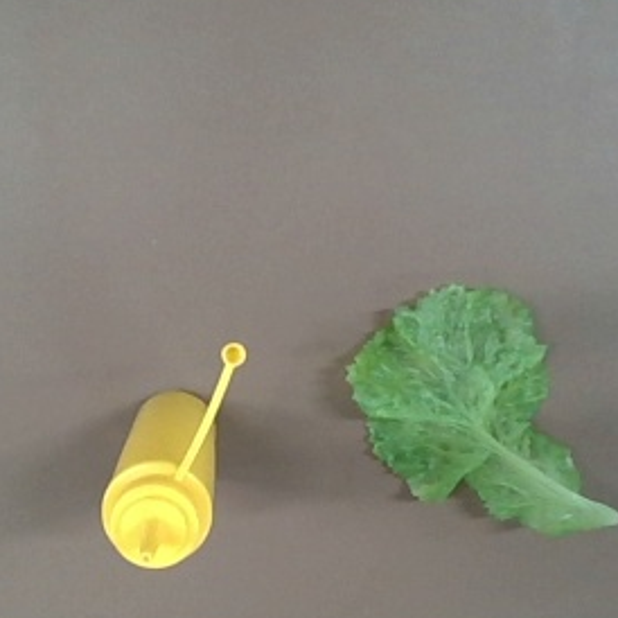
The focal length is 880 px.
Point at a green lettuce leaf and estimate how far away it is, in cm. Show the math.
Location: (447, 384)
Edge pixels: (417, 300), (512, 520)
Size in the image = sqrt((512 - 417)^2 + (520 - 300)^2) = 240 px
Actual size ≈ 13.9 cm
Distance from the camera = focal length * actual size / size in the image = 880 * 13.9 / 240 = 51.0 cm
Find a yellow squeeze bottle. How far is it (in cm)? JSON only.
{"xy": [156, 508], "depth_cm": 36.1}
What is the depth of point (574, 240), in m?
0.494
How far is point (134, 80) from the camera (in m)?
0.471
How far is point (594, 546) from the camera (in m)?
0.533
